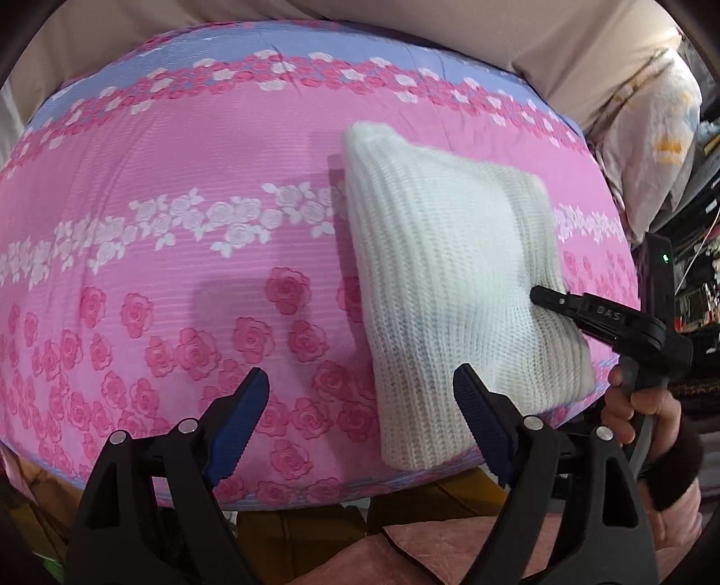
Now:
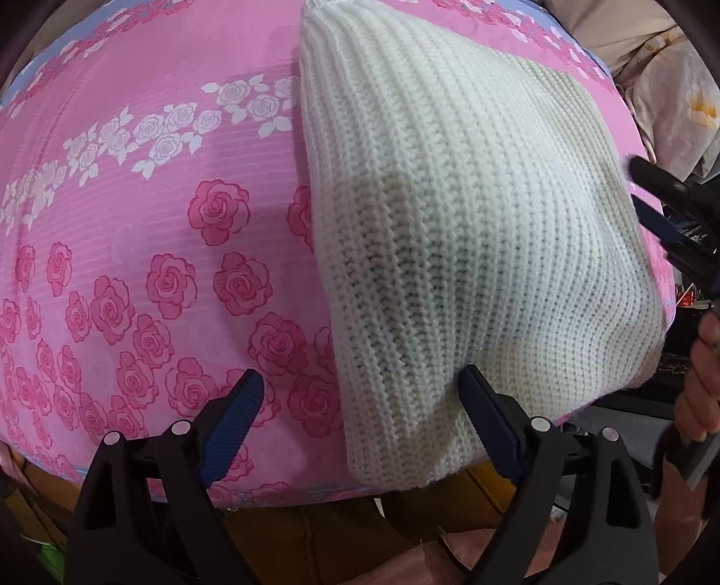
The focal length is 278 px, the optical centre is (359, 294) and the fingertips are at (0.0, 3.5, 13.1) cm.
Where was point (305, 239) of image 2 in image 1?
[349, 313]
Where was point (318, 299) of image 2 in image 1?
[359, 352]
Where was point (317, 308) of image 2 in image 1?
[358, 358]
